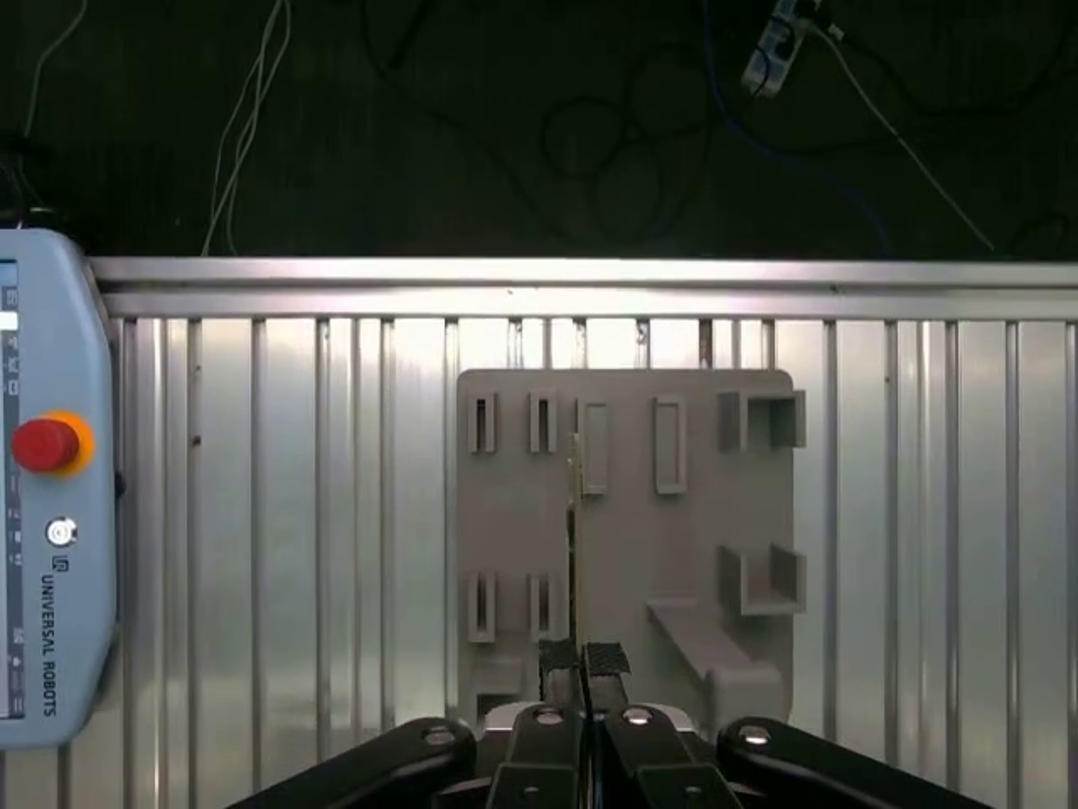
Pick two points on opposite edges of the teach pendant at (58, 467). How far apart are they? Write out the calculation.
Physical size ≈ 29.0 cm
Edge pixels: (58, 235), (58, 745)
Size in pixels = 745 - 235 = 510 px
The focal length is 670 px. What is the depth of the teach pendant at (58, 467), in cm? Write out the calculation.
Distance = focal length * physical size / size in pixels = 670 * 29.0 / 510 = 38.1 cm
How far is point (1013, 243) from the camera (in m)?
1.27
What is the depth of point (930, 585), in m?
0.42
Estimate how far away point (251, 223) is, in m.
1.24
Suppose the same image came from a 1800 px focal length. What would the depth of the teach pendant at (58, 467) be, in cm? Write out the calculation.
Distance = focal length * physical size / size in pixels = 1800 * 29.0 / 510 = 102.4 cm
